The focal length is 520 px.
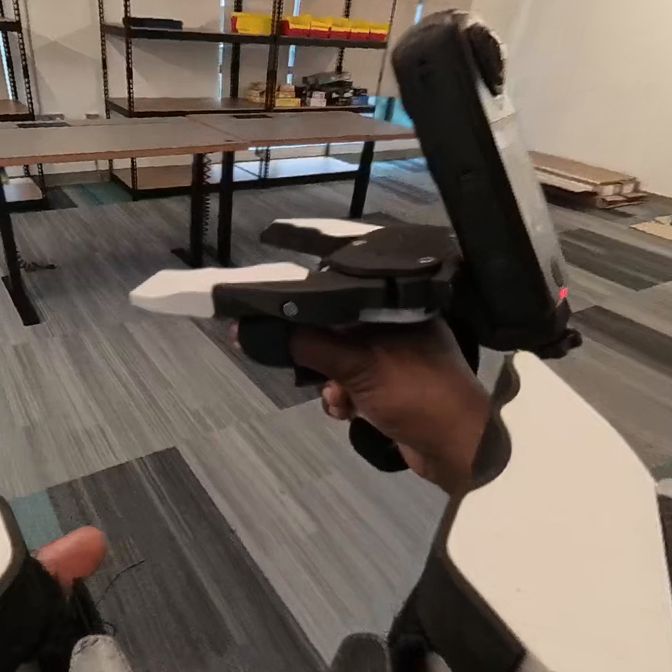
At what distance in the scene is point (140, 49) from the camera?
408.4cm

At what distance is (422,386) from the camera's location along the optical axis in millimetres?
235

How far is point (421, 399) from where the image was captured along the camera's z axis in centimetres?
23.5

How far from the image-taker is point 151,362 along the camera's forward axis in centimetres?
214.3

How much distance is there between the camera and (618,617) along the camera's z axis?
69mm

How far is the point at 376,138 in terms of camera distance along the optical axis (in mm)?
2978
